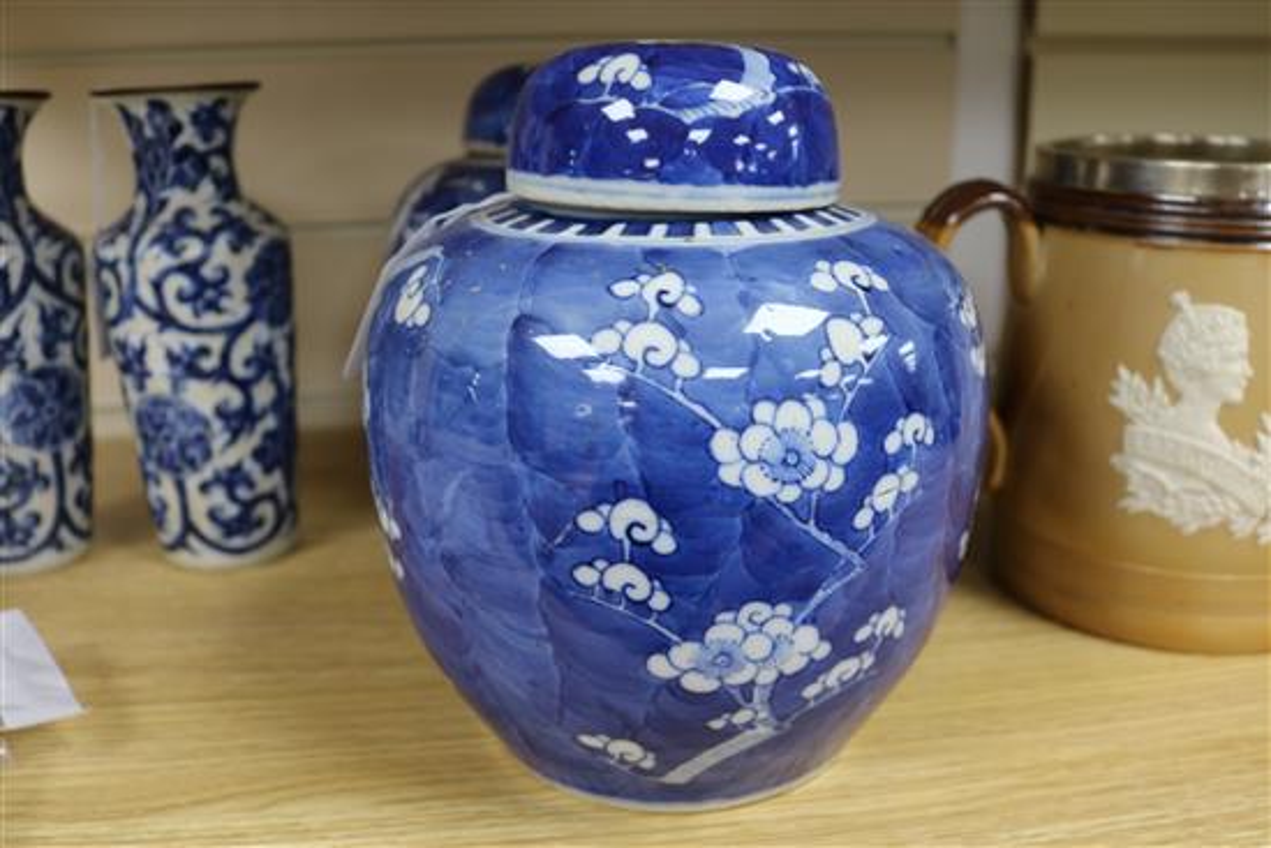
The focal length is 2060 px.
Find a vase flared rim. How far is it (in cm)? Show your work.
Pixel: (176, 91)
Endpoints: (91, 93), (259, 86)
Span in pixels = √((259 − 91)² + (93 − 86)²) = 168 px
Real span ≈ 7.0 cm
Depth = focal length × real span / span in pixels = 2060 × 7.0 / 168 = 85.8 cm
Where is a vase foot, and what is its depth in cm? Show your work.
Pixel: (687, 805)
Endpoints: (530, 772), (828, 768)
Span in pixels = √((828 − 530)² + (772 − 768)²) = 298 px
Real span ≈ 10.4 cm
Depth = focal length × real span / span in pixels = 2060 × 10.4 / 298 = 71.9 cm
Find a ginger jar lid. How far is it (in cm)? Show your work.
Pixel: (675, 130)
Endpoints: (514, 128), (835, 135)
Span in pixels = √((835 − 514)² + (135 − 128)²) = 321 px
Real span ≈ 10.3 cm
Depth = focal length × real span / span in pixels = 2060 × 10.3 / 321 = 66.1 cm
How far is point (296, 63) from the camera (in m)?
1.019
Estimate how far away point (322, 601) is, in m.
0.887
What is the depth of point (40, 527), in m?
0.909
